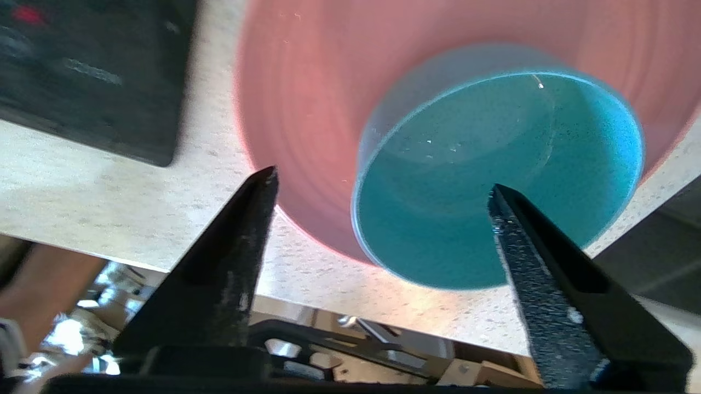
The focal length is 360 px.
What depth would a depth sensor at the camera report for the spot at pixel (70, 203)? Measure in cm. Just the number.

22.5

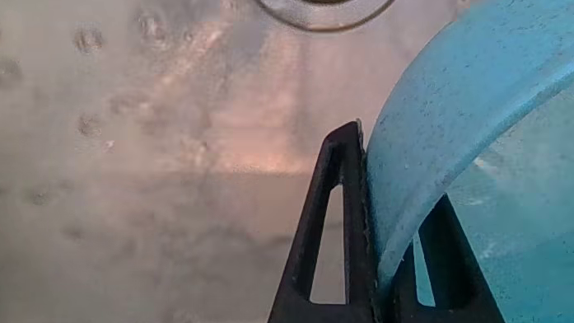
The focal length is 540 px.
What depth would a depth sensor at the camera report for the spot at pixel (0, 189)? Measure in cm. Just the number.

32.3

